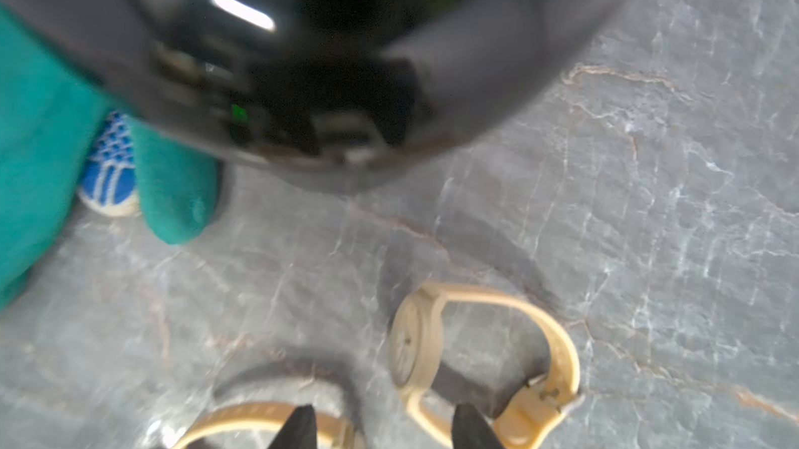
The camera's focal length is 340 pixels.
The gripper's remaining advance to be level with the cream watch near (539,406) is 28 mm.
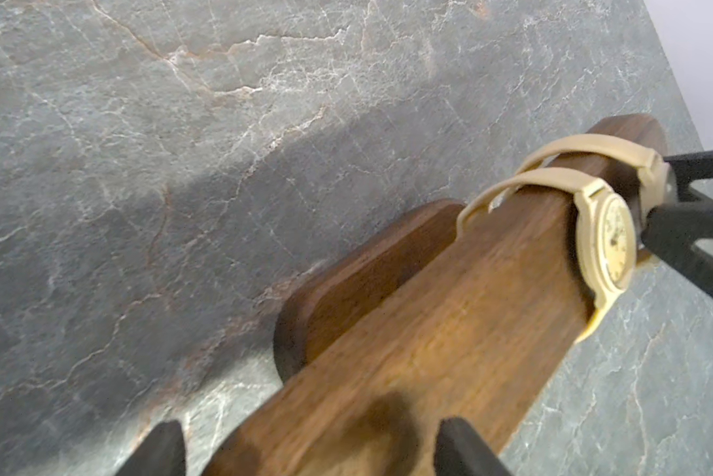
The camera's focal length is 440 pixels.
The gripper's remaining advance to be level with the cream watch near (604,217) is 51 mm.
